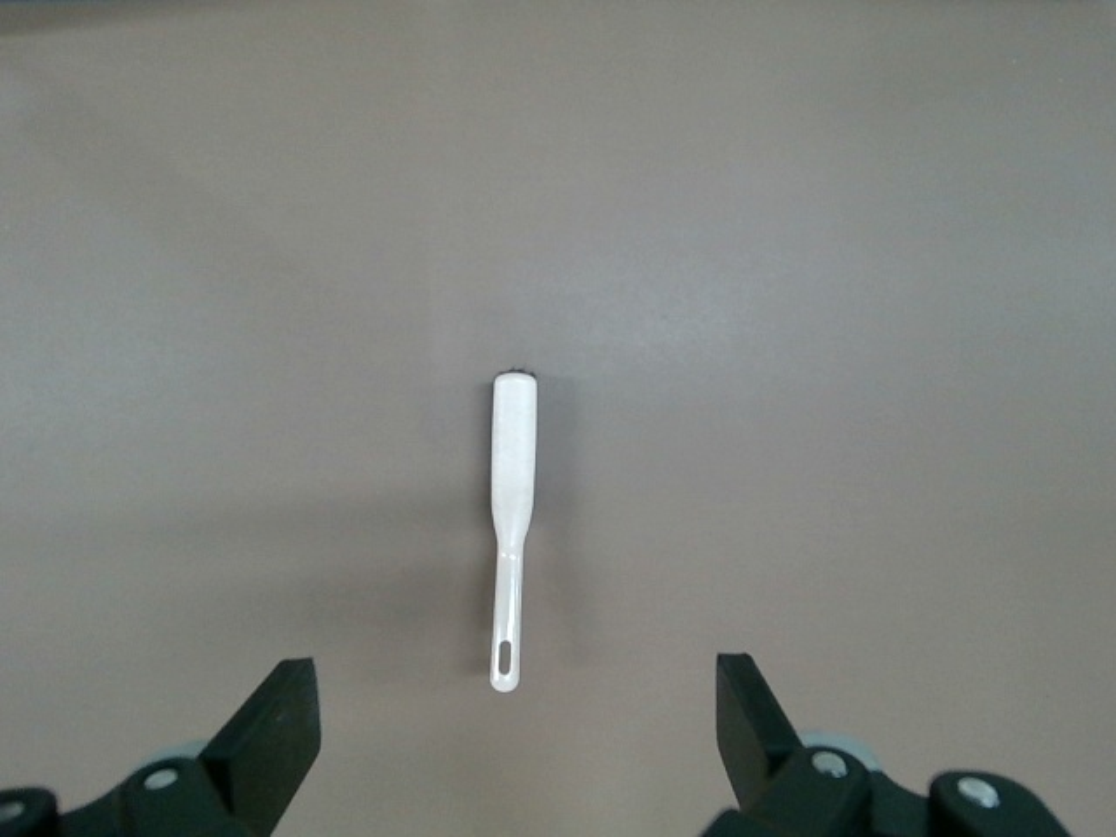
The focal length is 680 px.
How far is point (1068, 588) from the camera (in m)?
0.667
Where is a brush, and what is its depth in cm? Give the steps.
Location: (511, 469)
Opposite edges: (513, 372), (513, 689)
Size in the image = 689 - 372 = 317 px
Real size ~ 28.6 cm
Depth = focal length * real size / size in the image = 680 * 28.6 / 317 = 61.4 cm
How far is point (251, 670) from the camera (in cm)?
65.7
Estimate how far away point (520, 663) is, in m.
0.663
